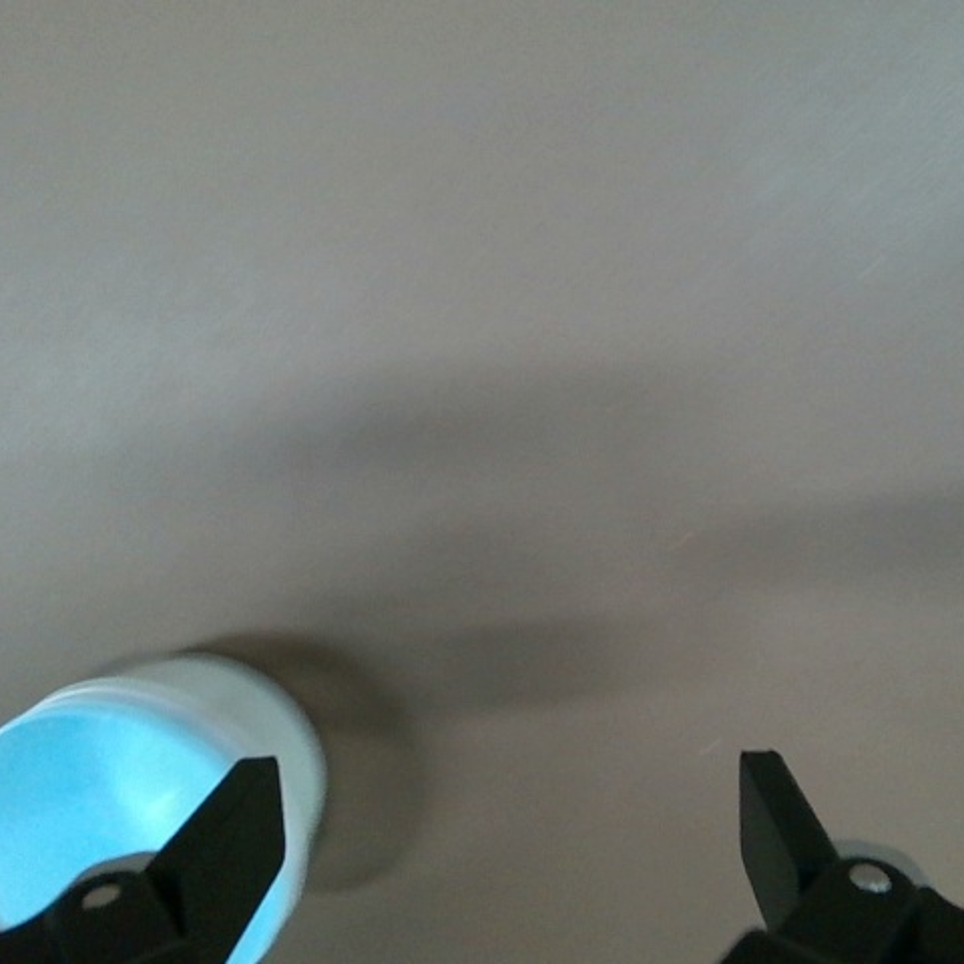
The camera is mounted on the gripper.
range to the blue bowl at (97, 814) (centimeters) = 28.3
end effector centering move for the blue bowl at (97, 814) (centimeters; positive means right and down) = -16.0, +7.5
